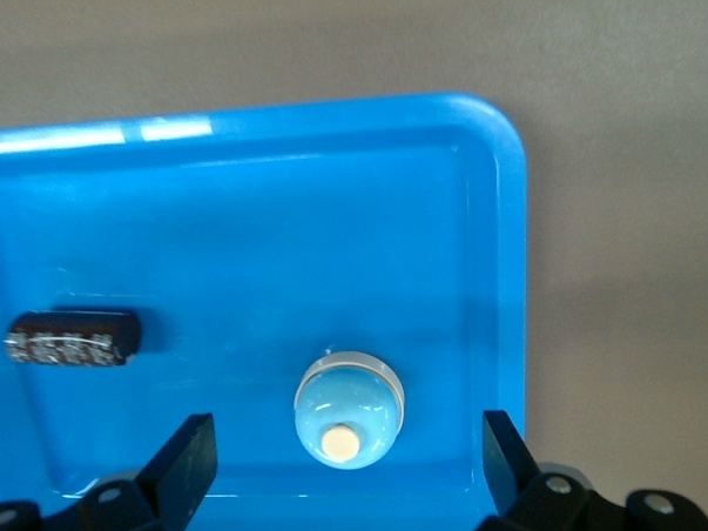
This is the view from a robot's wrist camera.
1. fingertips to the light-blue bell at (348,412) under 4.6 cm?
No
